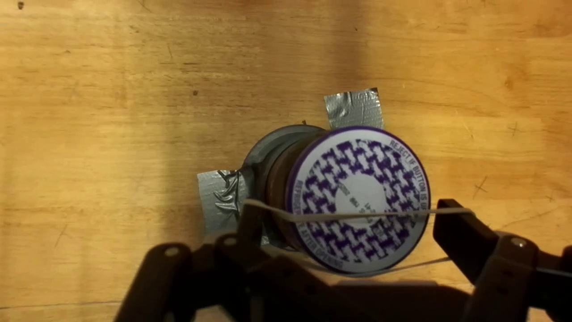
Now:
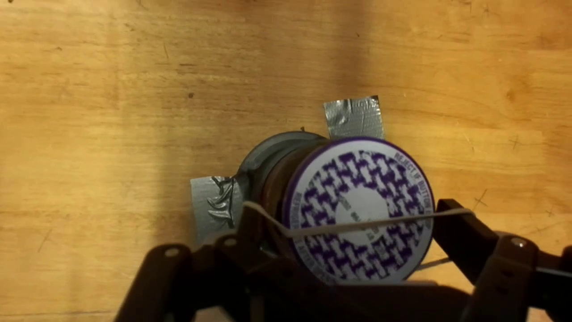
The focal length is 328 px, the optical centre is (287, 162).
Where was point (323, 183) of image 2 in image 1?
[323, 171]
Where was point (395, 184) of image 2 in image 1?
[391, 170]
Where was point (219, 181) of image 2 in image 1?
[225, 175]
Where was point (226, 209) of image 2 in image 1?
[232, 201]
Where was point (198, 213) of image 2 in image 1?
[206, 206]
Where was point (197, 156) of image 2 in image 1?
[203, 151]
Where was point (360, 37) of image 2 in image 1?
[358, 31]
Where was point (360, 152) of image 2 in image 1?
[357, 140]
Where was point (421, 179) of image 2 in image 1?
[415, 164]
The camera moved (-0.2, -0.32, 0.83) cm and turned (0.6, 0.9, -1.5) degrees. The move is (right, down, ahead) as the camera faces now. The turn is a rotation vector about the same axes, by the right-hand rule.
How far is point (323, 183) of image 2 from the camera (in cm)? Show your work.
In image 1: (323, 171)
Lens distortion: small
With the camera's turn undone = (323, 171) rotated by (-0.6, -0.9, 1.5) degrees = (318, 175)
Parallax in y = 175 - 183 = -8 px, too small to triangulate
Depth: about 12.0 cm
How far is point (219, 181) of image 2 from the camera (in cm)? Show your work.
In image 1: (225, 175)
Lens distortion: small
With the camera's turn undone = (225, 175) rotated by (-0.6, -0.9, 1.5) degrees = (219, 177)
Parallax in y = 177 - 181 = -4 px, too small to triangulate
Depth: about 25.1 cm
